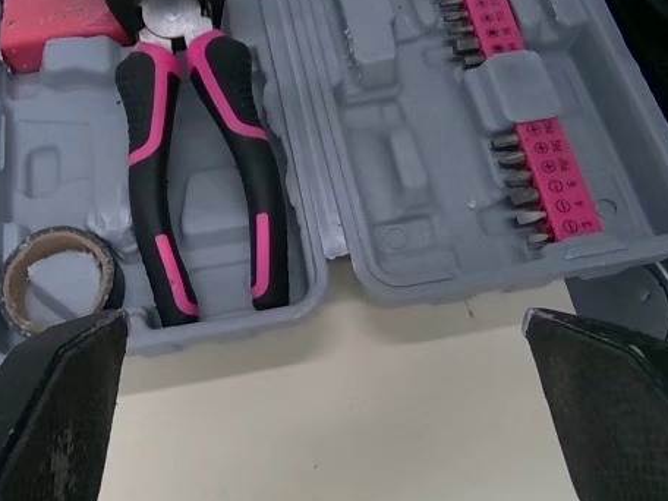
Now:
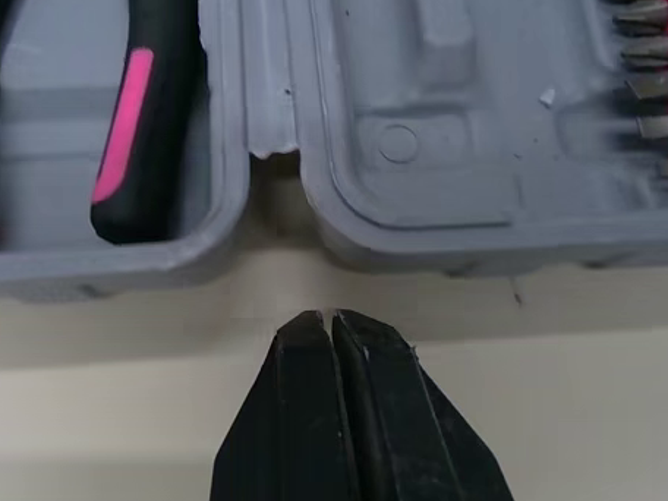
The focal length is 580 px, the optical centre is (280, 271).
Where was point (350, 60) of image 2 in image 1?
[366, 199]
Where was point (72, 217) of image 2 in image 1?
[234, 298]
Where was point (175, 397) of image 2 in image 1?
[300, 383]
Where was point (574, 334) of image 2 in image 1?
[500, 327]
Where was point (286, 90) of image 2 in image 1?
[338, 224]
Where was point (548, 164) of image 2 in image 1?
[475, 241]
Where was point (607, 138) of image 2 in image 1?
[506, 222]
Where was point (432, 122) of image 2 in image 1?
[413, 226]
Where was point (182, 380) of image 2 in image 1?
[302, 374]
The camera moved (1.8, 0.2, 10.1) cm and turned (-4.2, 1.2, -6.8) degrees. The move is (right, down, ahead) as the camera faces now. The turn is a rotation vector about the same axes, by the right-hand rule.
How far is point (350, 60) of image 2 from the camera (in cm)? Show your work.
Match in image 1: (366, 199)
Lens distortion: small
Without the rotation = (366, 199) rotated by (4.2, -1.2, 6.8) degrees = (365, 166)
Parallax in y = 166 - 60 = 106 px
Pixels from centre = 166 - 271 = -105 px
Depth = (focal length * move down - pixels from centre * move ahead) / parallax = (580 * 0.2 - (-105) * 10.1) / 106 = (116 - (-1060.5)) / 106 = 1176.5 / 106 = 11.1 cm
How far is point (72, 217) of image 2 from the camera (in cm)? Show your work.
Match in image 1: (234, 298)
Lens distortion: small
Without the rotation = (234, 298) rotated by (4.2, -1.2, 6.8) degrees = (221, 249)
Parallax in x = 221 - 72 = 149 px
Pixels from centre = 221 - 280 = -59 px
Depth = (focal length * move right - pixels from centre * move ahead) / parallax = (580 * 1.8 - (-59) * 10.1) / 149 = (1044 - (-595.9)) / 149 = 1639.9 / 149 = 11.0 cm
